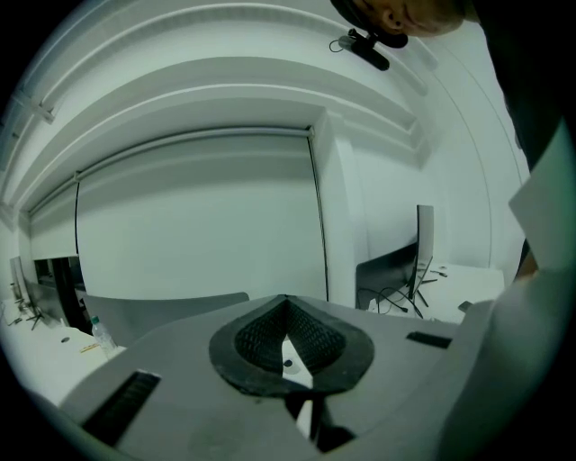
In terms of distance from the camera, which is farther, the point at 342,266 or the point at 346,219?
the point at 342,266

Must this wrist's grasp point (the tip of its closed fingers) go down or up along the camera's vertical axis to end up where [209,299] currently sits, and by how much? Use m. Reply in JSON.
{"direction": "down", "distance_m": 0.167}

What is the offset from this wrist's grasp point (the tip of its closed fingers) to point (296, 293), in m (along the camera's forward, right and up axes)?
(0.602, 0.050, -0.311)

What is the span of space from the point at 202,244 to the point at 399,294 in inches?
41.10

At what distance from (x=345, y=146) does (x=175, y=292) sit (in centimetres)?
113.3

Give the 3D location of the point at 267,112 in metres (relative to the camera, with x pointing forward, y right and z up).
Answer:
(0.574, -0.096, 0.602)

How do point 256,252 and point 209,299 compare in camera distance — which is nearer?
point 209,299

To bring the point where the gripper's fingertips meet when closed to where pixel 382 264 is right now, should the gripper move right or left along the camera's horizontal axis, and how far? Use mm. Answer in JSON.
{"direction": "right", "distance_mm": 434}

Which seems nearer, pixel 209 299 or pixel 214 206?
pixel 209 299

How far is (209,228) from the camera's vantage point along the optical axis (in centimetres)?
61.0

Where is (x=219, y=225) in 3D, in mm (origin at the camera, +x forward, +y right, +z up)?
(623, -328, 16)

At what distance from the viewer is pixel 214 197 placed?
62.0 cm

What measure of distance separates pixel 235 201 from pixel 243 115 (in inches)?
17.97

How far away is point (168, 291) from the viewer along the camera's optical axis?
54.0 cm

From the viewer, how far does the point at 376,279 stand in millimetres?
531

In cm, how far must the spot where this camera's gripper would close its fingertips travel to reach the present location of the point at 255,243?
57.9

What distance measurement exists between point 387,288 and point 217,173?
104.7 centimetres

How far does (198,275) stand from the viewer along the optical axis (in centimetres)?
58.8

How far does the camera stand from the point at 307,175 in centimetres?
74.8

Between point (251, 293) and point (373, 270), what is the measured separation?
60.2cm

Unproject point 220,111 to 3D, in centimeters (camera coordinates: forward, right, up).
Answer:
(49.7, -31.7, 57.3)

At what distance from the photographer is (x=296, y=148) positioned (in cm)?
73.7

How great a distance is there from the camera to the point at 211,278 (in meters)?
0.604

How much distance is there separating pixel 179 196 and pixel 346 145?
0.871 m

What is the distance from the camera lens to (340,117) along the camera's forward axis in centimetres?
58.2
